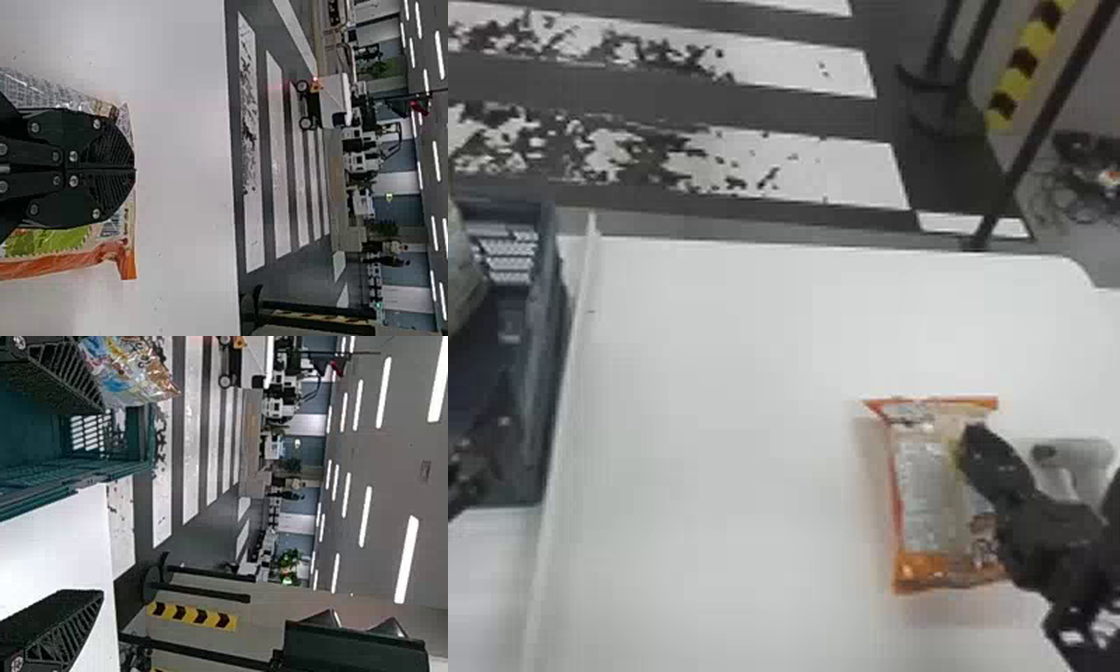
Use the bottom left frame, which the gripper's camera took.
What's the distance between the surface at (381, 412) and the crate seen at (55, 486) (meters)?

6.51 m

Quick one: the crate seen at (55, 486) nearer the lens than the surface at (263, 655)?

yes

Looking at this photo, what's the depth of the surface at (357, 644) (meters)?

1.62 m

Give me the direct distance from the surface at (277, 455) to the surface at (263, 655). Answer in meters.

7.47 m

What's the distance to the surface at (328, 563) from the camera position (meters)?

9.90 m

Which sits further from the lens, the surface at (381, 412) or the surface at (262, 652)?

the surface at (381, 412)

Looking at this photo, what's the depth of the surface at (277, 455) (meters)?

9.32 m

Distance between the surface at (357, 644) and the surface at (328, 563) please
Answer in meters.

8.78 m

